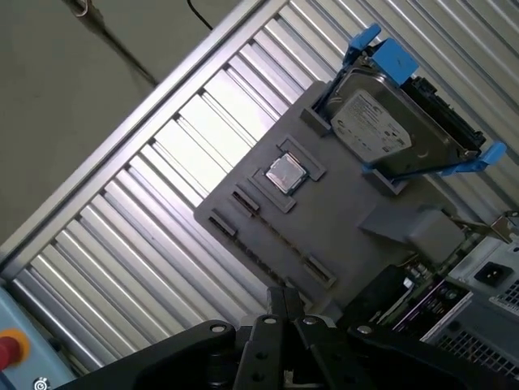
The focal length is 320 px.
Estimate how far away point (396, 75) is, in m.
0.20
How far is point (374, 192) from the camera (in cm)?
35.1
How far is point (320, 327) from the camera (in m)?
0.11
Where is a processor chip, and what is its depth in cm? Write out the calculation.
Position in the image: (285, 172)
Edges: (274, 161), (298, 185)
Size in pixels = √((298 - 274)² + (185 - 161)²) = 34 px
Actual size ≈ 3.5 cm
Distance from the camera = focal length · actual size / size in pixels = 320 · 3.5 / 34 = 32.9 cm
